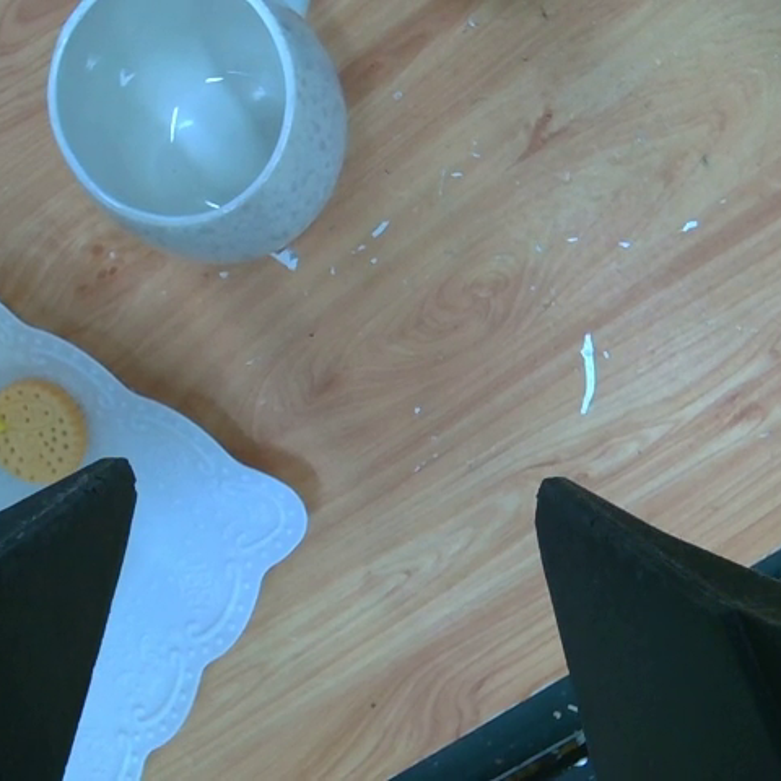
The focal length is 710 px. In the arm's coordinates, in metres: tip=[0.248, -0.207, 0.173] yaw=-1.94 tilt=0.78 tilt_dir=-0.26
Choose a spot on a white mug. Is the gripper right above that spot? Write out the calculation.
White mug: pixel (196, 106)
Where the gripper would land: (379, 403)
Error right in the picture ~ -0.076 m
Error up in the picture ~ 0.123 m
Picture right, in the arm's axes = (cos(yaw), sin(yaw)) = (cos(-1.94), sin(-1.94)) = (-0.361, -0.933)
Picture up, in the arm's axes = (-sin(yaw), cos(yaw)) = (0.933, -0.361)
Move = error right * picture right + error up * picture up = -0.076 * (-0.361, -0.933) + 0.123 * (0.933, -0.361) = (0.142, 0.027) m
Goal = tip + move = (0.248, -0.207) + (0.142, 0.027) = (0.390, -0.180) m
Length of the move = sqrt(0.142**2 + 0.027**2) = 0.145 m
Lined up (within 0.02 m)? 0.145 >= 0.02, so no
